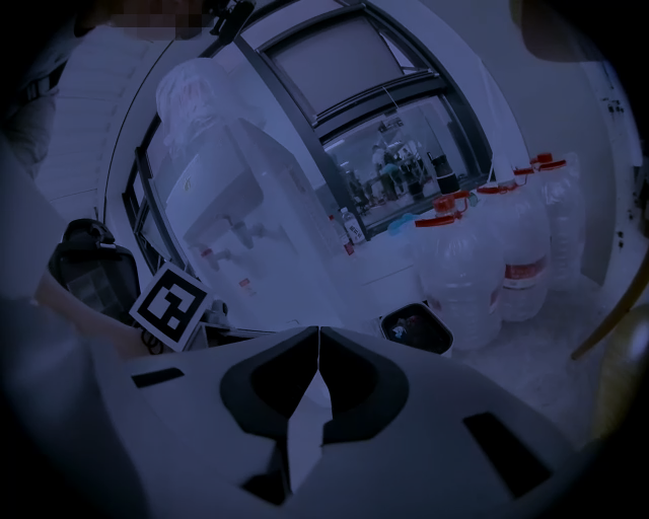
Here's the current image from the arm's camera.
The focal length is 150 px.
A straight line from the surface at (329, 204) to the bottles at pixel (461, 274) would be 686 millimetres long.
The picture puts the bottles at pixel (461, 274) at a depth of 303 millimetres.
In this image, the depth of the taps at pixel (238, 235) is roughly 231 millimetres.
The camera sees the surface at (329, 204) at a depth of 817 millimetres.
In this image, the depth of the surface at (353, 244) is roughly 733 millimetres.
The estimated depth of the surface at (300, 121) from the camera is 653 millimetres.
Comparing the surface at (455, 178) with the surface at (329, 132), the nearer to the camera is the surface at (455, 178).
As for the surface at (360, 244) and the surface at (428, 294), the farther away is the surface at (360, 244).
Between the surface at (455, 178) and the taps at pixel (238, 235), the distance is 836 millimetres.
